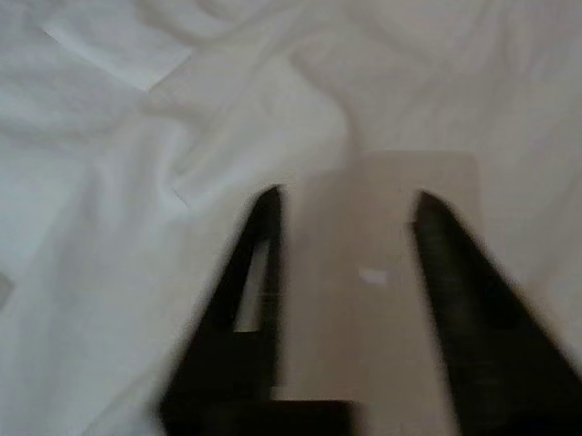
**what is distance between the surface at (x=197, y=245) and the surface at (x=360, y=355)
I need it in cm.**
About 7.3 centimetres

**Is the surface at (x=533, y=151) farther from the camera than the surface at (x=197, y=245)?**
Yes

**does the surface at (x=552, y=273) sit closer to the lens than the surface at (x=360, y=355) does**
No

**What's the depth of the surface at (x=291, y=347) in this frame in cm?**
About 14.9 centimetres

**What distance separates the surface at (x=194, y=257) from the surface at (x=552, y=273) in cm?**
About 16.2 centimetres

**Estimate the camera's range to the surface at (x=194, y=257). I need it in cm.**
About 15.4 centimetres

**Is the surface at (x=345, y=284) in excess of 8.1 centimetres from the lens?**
Yes

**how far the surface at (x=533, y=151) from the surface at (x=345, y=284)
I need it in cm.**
About 12.5 centimetres

